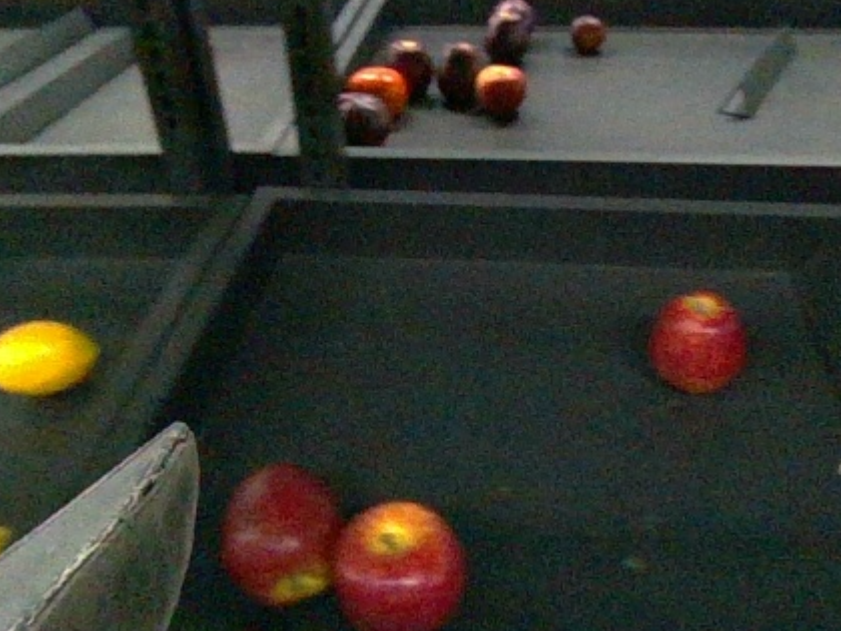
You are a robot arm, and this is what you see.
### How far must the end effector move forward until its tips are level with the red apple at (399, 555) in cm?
~26.0 centimeters

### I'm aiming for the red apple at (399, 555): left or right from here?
left

